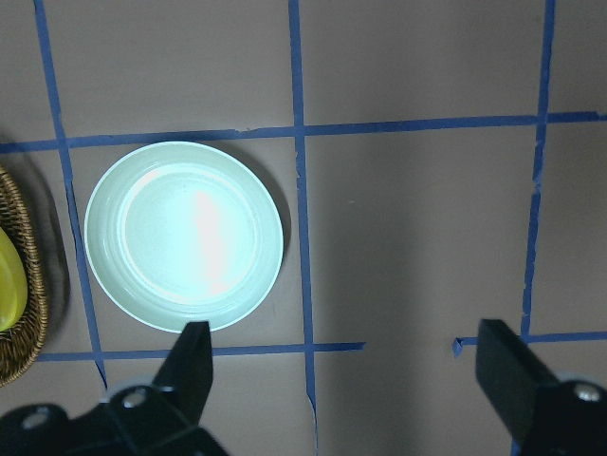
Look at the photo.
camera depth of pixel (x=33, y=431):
4 inches
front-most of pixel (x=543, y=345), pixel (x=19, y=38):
pixel (x=19, y=38)
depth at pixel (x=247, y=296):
18 inches
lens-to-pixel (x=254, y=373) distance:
20 inches
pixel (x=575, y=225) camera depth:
18 inches
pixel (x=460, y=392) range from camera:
20 inches
